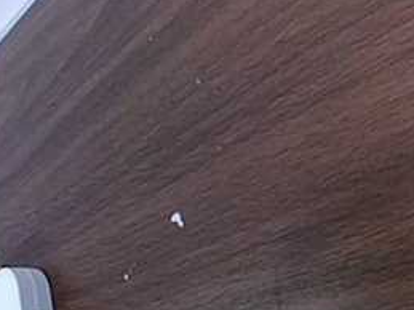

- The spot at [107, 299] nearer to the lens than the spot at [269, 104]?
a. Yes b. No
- b.
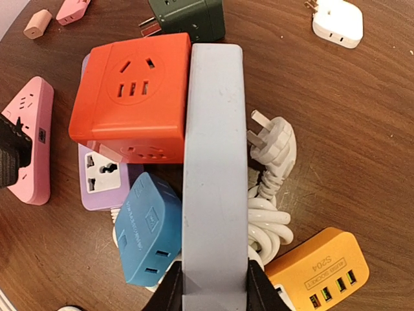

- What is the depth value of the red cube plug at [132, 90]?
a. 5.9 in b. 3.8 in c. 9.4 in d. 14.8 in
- b.
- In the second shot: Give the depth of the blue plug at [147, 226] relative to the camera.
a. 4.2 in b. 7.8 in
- a.
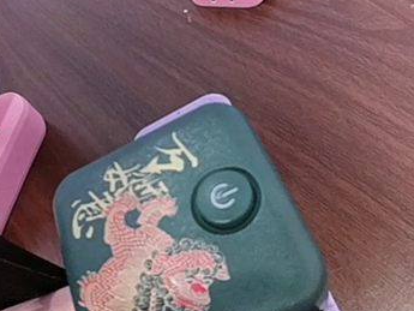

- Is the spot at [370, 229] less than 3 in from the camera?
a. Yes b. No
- b.
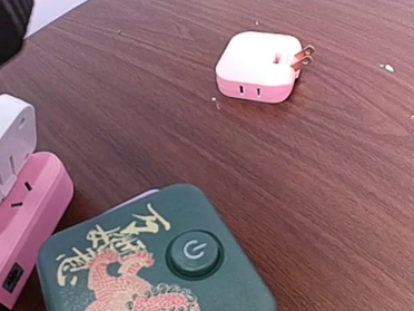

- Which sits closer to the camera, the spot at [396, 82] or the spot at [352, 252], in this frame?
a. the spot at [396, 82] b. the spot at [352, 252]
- b.
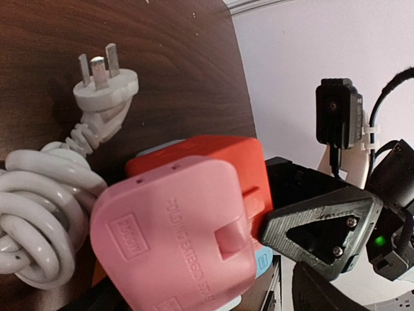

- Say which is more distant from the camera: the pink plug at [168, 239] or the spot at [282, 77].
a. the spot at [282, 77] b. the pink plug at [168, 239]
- a.
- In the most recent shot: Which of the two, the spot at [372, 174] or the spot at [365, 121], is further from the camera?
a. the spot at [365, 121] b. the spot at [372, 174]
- b.
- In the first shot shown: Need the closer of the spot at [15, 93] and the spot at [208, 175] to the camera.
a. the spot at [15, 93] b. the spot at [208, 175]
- b.
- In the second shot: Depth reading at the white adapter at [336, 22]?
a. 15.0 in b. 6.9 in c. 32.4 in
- b.
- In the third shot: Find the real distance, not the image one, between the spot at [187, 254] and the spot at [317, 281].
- 1.1 in
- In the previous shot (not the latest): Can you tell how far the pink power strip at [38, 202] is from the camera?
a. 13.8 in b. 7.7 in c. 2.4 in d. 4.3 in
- b.
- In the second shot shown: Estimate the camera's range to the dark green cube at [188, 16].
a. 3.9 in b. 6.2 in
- b.
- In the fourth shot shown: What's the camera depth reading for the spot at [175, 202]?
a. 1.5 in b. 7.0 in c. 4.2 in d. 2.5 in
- c.
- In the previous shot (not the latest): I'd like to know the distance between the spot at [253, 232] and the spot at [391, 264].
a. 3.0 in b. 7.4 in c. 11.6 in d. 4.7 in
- a.
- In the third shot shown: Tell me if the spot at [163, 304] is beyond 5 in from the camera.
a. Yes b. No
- b.
